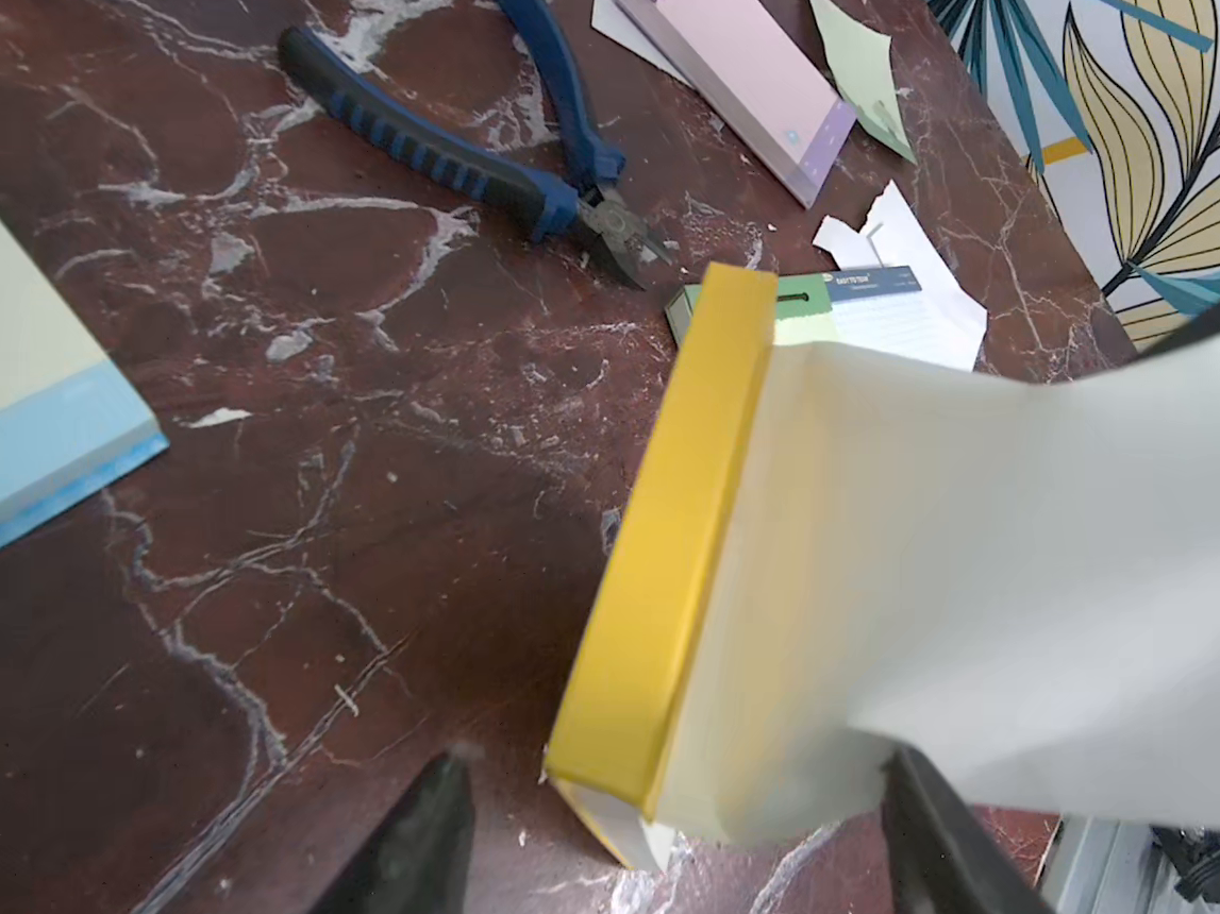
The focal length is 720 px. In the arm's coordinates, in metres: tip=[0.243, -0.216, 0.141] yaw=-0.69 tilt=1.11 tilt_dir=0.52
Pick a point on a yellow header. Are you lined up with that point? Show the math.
Yellow header: at (616, 720)
Spot straight below the gripper: (662, 780)
Gap right in the image ≈ -0.007 m
Gap up in the image ≈ 0.007 m
Image right, in the arm's axes = (cos(yaw), sin(yaw)) = (cos(-0.69), sin(-0.69)) = (0.771, -0.637)
Image up, in the arm's axes = (-sin(yaw), cos(yaw)) = (0.637, 0.771)
Move = gap right × image right + gap up × image up = -0.007 × (0.771, -0.637) + 0.007 × (0.637, 0.771) = (-0.001, 0.010) m
New position = tip + move = (0.243, -0.216) + (-0.001, 0.010) = (0.242, -0.206) m
Length of the move = √((-0.001)² + 0.010²) = 0.010 m
Lined up (within 0.02 m)? 0.010 < 0.02, so yes
